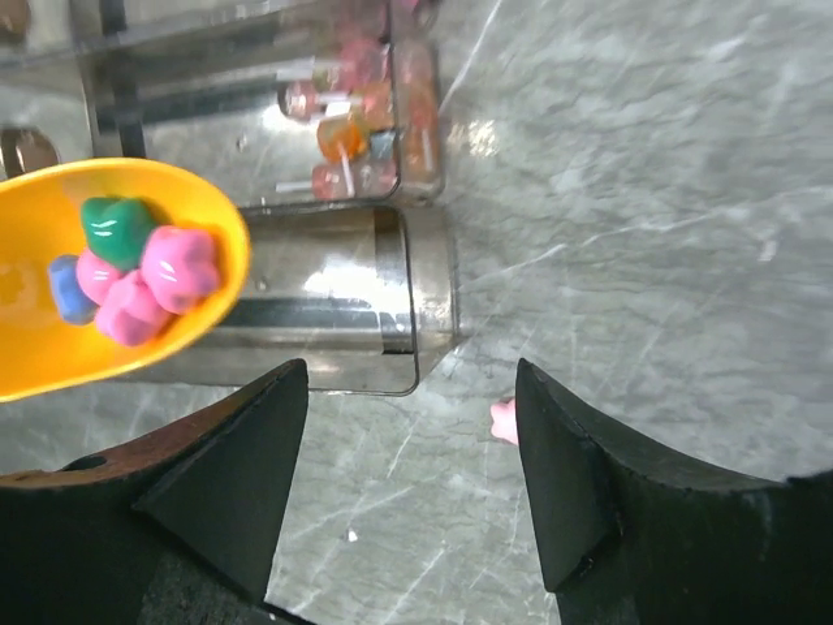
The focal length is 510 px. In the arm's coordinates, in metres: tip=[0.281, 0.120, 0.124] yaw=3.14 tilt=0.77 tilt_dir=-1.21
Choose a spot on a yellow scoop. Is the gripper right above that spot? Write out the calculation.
Yellow scoop: at (47, 354)
Spot straight below the gripper: (492, 312)
Offset right in the picture ~ -0.113 m
Offset up in the picture ~ 0.002 m
Picture right, in the arm's axes = (cos(yaw), sin(yaw)) = (cos(3.14), sin(3.14)) = (-1.000, 0.002)
Picture up, in the arm's axes = (-sin(yaw), cos(yaw)) = (-0.002, -1.000)
Move = offset right * picture right + offset up * picture up = -0.113 * (-1.000, 0.002) + 0.002 * (-0.002, -1.000) = (0.113, -0.002) m
New position = tip + move = (0.281, 0.120) + (0.113, -0.002) = (0.394, 0.118) m
Length of the move = sqrt(0.113**2 + (-0.002)**2) = 0.113 m
Lined up (within 0.02 m)? 0.113 >= 0.02, so no
